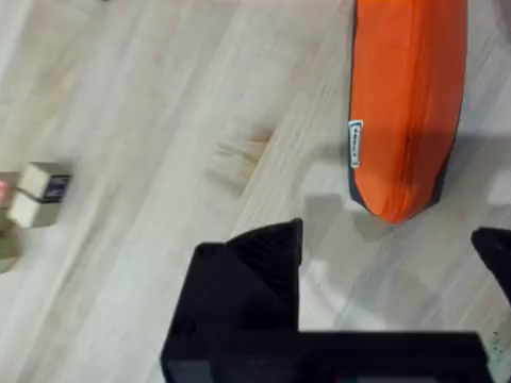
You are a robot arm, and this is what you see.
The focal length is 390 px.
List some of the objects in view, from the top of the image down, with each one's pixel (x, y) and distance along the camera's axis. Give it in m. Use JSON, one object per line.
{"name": "orange fabric pouch", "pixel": [409, 60], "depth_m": 0.248}
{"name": "small wooden block", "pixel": [46, 182], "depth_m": 0.397}
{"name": "small wooden block", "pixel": [27, 212], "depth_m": 0.407}

